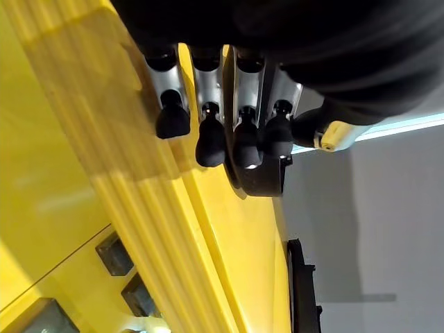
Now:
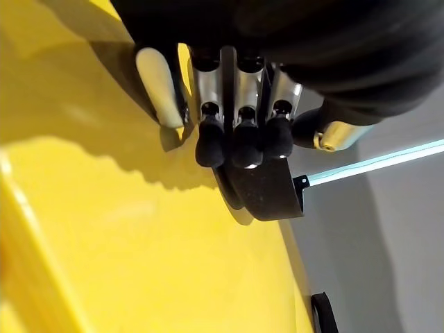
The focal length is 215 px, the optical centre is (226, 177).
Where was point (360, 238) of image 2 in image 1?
[331, 201]
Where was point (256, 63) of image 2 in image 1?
on the gripper
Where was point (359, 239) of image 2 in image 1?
[330, 202]
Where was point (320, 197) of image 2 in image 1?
[302, 165]
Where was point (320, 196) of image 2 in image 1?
[302, 164]
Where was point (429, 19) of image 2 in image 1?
on the gripper
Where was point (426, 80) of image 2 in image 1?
on the gripper
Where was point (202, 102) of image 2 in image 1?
on the gripper
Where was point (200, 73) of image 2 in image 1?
on the gripper
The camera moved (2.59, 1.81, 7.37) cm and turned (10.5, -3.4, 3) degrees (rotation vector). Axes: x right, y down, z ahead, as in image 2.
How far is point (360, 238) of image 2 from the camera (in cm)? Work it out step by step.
In image 1: (331, 201)
Lens distortion: small
Without the rotation = (331, 201) rotated by (-10.5, 3.4, -3) degrees = (354, 237)
Disparity in x = 354 - 360 = -6 px, too small to triangulate
Depth ≈ 68.0 cm
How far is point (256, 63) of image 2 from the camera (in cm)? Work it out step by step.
In image 1: it moves with the camera, so can't triangulate
Depth ≈ 6.3 cm
